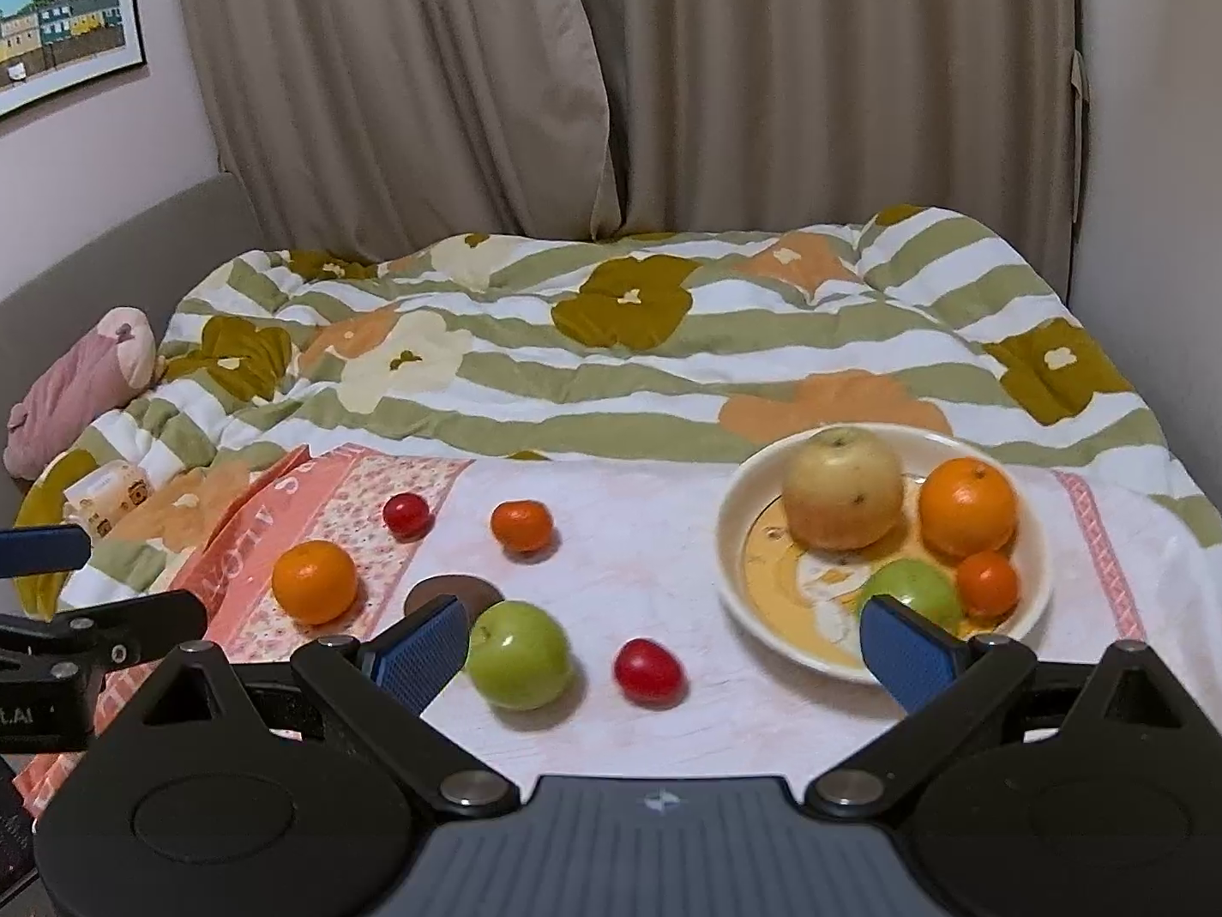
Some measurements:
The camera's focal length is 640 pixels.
Input: How wide does the tangerine at (522, 526) measure?
Output: The true width of the tangerine at (522, 526) is 4.0 centimeters.
Input: checking depth order, the cream round plate at (737, 576) or the green apple at (520, 654) nearer the camera?
Output: Between the cream round plate at (737, 576) and the green apple at (520, 654), the one more in the foreground is the green apple.
Input: I'm trying to tell which is farther from the camera, the small red tomato at (648, 672) or the tangerine at (522, 526).
Output: Depth comparison of the small red tomato at (648, 672) and the tangerine at (522, 526): the farther is the tangerine.
